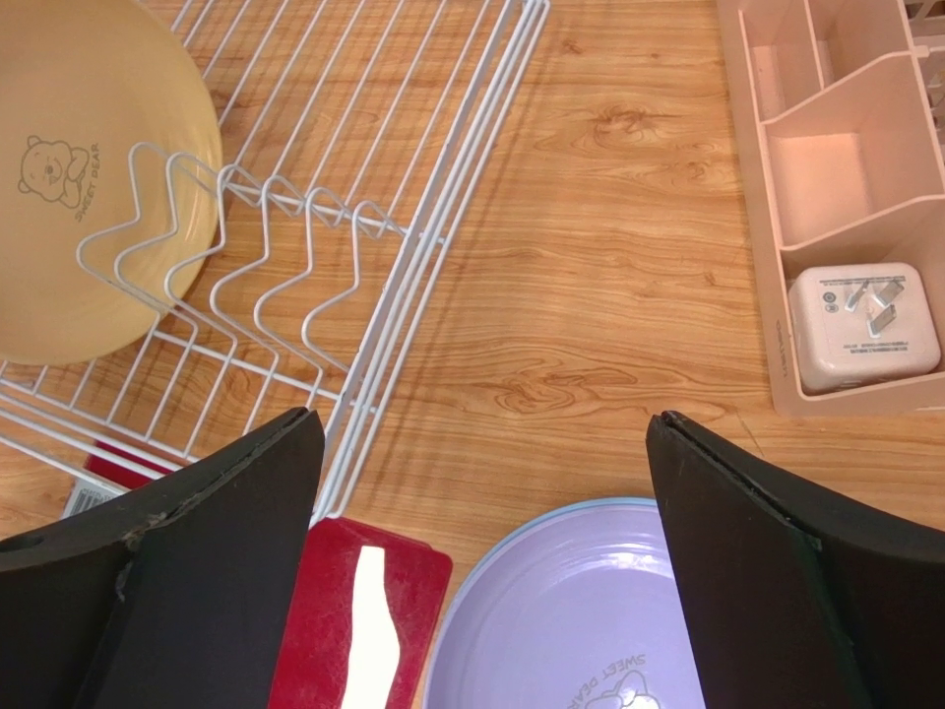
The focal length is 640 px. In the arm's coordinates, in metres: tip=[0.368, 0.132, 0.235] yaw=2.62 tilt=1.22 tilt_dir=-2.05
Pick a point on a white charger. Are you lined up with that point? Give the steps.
White charger: pixel (858, 326)
Where the gripper would land if lowered vertically: (536, 512)
Gap right in the image ≈ 0.160 m
Gap up in the image ≈ 0.077 m
Image right, in the arm's axes = (cos(yaw), sin(yaw)) = (cos(2.62), sin(2.62)) = (-0.867, 0.498)
Image up, in the arm's axes = (-sin(yaw), cos(yaw)) = (-0.498, -0.867)
Move = gap right × image right + gap up × image up = 0.160 × (-0.867, 0.498) + 0.077 × (-0.498, -0.867) = (-0.177, 0.013) m
New position = tip + move = (0.368, 0.132) + (-0.177, 0.013) = (0.191, 0.145) m
Length of the move = √((-0.177)² + 0.013²) = 0.177 m
Lined up (within 0.02 m)? 0.177 ≥ 0.02, so no
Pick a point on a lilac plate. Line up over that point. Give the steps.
Lilac plate: pixel (586, 620)
Where the gripper would land if lowered vertically: (536, 512)
Gap right in the image ≈ 0.025 m
Gap up in the image ≈ -0.055 m
Image right, in the arm's axes = (cos(yaw), sin(yaw)) = (cos(2.62), sin(2.62)) = (-0.867, 0.498)
Image up, in the arm's axes = (-sin(yaw), cos(yaw)) = (-0.498, -0.867)
Move = gap right × image right + gap up × image up = 0.025 × (-0.867, 0.498) + (-0.055) × (-0.498, -0.867) = (0.006, 0.060) m
New position = tip + move = (0.368, 0.132) + (0.006, 0.060) = (0.374, 0.192) m
Length of the move = √(0.006² + 0.060²) = 0.060 m
Already lined up (within 0.02 m)? 0.060 ≥ 0.02, so no
